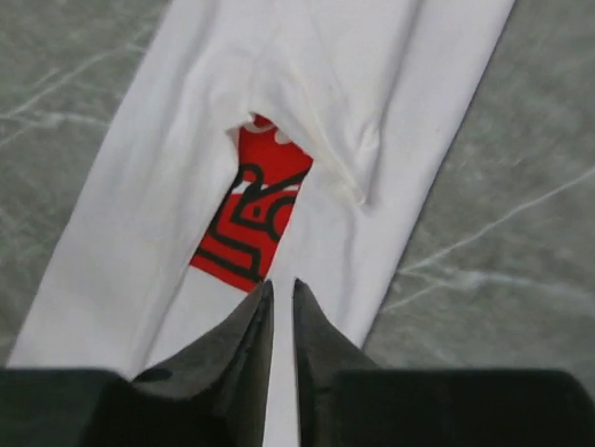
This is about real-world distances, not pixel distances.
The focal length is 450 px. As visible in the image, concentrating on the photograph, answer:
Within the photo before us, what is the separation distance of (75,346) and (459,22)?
0.41m

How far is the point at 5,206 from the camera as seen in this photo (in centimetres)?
41.3

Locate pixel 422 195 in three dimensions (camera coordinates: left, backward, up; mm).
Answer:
(-94, -341, 21)

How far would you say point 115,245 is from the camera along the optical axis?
15.16 inches

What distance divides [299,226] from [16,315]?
27.2 centimetres

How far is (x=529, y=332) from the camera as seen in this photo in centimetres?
32.3

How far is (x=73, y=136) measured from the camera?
0.40m

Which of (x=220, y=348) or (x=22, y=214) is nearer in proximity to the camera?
(x=220, y=348)

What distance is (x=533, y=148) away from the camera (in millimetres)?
332

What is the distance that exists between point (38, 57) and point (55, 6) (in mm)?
49

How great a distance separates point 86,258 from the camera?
0.39 metres

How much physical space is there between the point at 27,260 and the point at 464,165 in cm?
38.3

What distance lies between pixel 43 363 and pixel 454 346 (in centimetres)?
34.8

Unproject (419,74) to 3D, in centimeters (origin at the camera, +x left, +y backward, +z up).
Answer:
(-9.3, -34.7, 11.3)

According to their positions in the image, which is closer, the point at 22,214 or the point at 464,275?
the point at 464,275

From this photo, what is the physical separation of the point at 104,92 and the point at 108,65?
0.082 feet

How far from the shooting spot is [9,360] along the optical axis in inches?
15.76

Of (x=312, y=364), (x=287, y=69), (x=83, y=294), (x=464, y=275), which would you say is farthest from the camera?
(x=83, y=294)

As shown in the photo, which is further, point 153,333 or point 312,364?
point 153,333

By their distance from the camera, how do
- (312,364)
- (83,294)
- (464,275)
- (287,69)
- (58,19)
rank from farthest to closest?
(58,19)
(83,294)
(287,69)
(464,275)
(312,364)

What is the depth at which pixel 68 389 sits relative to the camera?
0.108 feet

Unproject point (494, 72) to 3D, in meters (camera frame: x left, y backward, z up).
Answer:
(-0.148, -0.340, 0.113)

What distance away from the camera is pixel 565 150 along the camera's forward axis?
327 mm
